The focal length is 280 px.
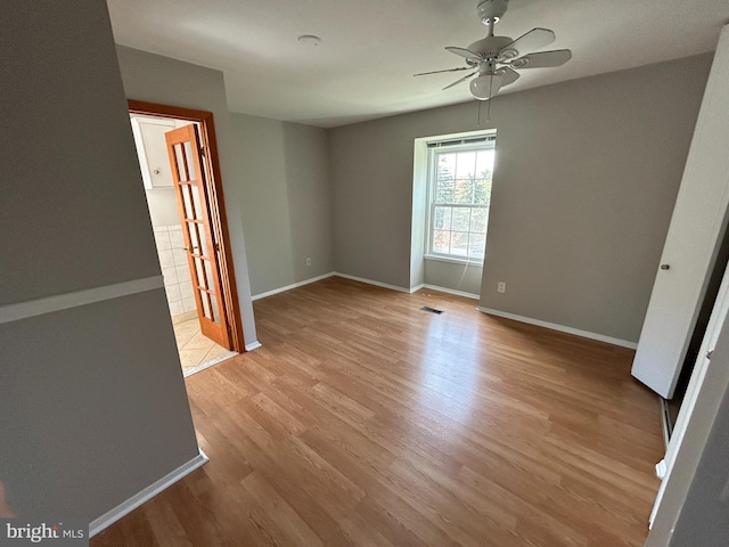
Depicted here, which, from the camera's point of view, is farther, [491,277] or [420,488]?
[491,277]

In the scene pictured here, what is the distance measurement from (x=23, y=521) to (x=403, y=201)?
3.96 meters

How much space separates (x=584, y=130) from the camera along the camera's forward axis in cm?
254

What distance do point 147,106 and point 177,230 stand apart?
1.73 meters

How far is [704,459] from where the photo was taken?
1.59 ft

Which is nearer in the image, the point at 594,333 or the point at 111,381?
the point at 111,381

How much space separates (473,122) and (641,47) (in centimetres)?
144

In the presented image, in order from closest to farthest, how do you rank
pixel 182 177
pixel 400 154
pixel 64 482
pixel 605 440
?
1. pixel 64 482
2. pixel 605 440
3. pixel 182 177
4. pixel 400 154

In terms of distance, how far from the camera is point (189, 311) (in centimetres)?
354

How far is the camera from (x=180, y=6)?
143cm

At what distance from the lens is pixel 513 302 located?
330 cm

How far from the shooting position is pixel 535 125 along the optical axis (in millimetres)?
2777

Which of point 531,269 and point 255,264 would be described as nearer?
point 531,269

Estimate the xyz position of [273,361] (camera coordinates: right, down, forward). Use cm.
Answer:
(-83, 81, 260)

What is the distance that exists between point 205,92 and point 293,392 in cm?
239

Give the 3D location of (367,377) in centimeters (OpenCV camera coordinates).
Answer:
(2, 87, 237)

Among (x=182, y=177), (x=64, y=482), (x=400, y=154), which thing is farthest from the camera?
(x=400, y=154)

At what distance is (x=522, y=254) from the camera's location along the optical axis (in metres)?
3.13

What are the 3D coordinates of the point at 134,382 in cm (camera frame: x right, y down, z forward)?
(-108, 51, 133)

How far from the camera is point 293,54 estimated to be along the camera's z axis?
6.42ft

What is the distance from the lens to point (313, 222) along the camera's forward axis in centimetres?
471

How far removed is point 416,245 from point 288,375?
101 inches

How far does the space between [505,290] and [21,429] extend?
373 cm
